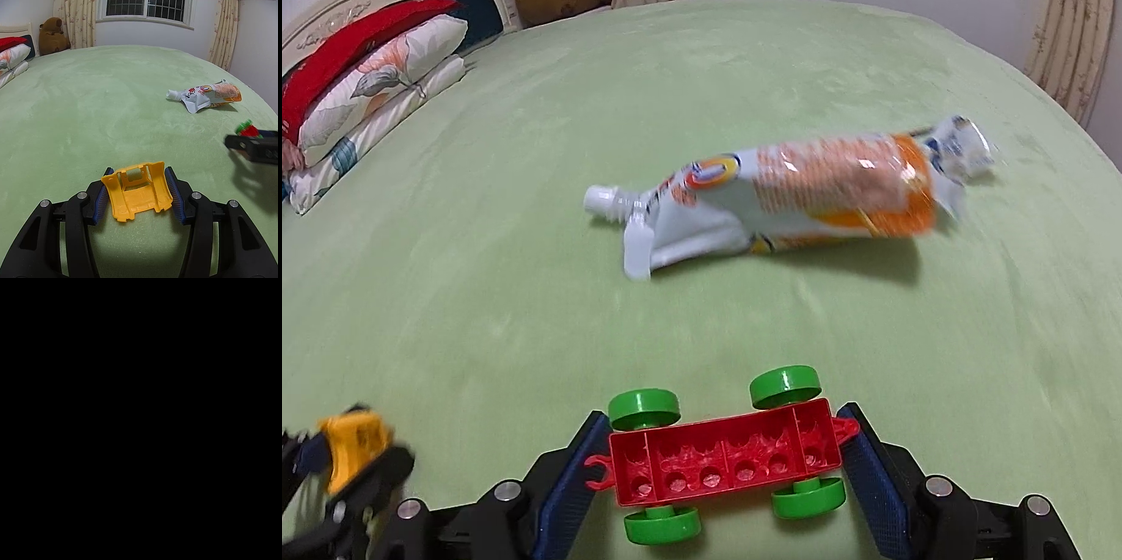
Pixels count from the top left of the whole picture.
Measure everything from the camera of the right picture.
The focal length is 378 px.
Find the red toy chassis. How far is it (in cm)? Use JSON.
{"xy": [724, 461], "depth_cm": 9.4}
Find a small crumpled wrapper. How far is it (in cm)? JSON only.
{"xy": [962, 145], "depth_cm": 18.7}
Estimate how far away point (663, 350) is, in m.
0.139
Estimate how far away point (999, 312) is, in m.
0.134
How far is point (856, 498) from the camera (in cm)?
9.0
